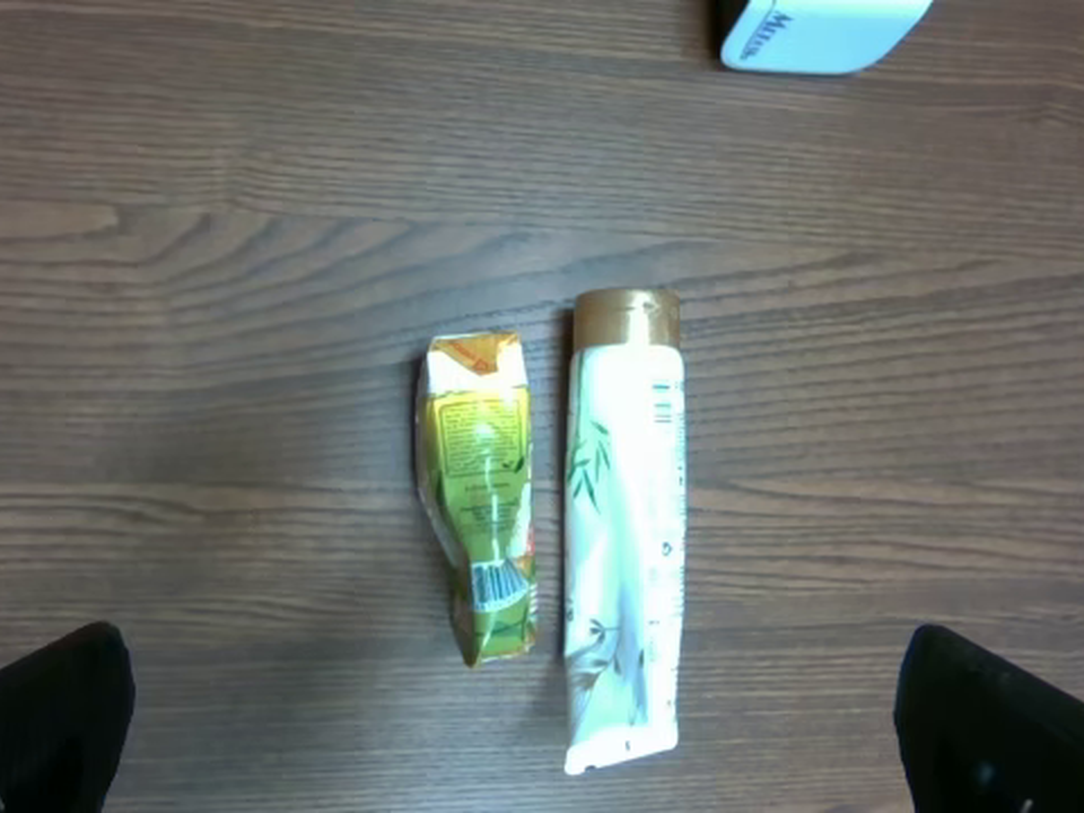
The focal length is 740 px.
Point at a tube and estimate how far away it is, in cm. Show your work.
Position in the image: (626, 369)
Endpoints: (625, 290), (625, 759)
Size in the image = 759 - 290 = 469 px
Actual size ≈ 19.7 cm
Distance from the camera = focal length × actual size / size in the image = 740 × 19.7 / 469 = 31.1 cm
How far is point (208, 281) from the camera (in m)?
0.329
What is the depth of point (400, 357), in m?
0.342
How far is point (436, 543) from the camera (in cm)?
34.0
